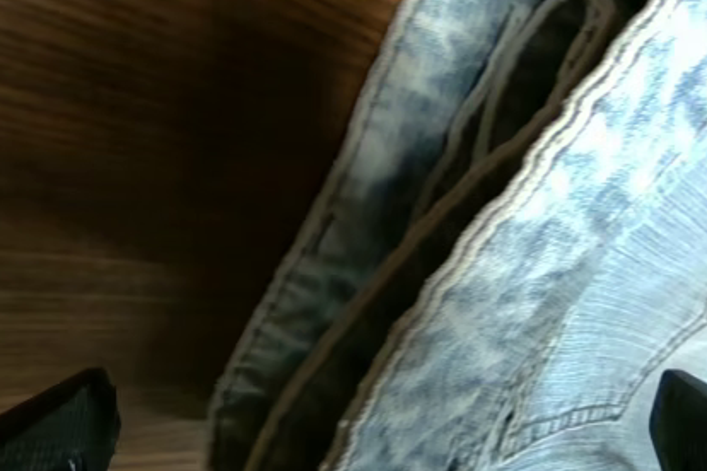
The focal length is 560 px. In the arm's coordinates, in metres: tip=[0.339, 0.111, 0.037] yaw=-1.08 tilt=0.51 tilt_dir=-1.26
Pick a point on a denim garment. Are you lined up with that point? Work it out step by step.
Denim garment: at (697, 226)
Where the gripper would land: (382, 393)
Offset right in the picture ≈ 0.149 m
Offset up in the picture ≈ -0.033 m (measured in the arm's xy plane; from this camera angle, the point appears above the landing spot)
Picture right, in the arm's axes = (cos(yaw), sin(yaw)) = (cos(-1.08), sin(-1.08)) = (0.471, -0.882)
Picture up, in the arm's axes = (-sin(yaw), cos(yaw)) = (0.882, 0.471)
Move = offset right × picture right + offset up × picture up = 0.149 × (0.471, -0.882) + (-0.033) × (0.882, 0.471) = (0.041, -0.147) m
Goal = tip + move = (0.339, 0.111) + (0.041, -0.147) = (0.380, -0.036) m
Length of the move = √(0.041² + (-0.147)²) = 0.153 m
Lined up (within 0.02 m)? 0.153 ≥ 0.02, so no
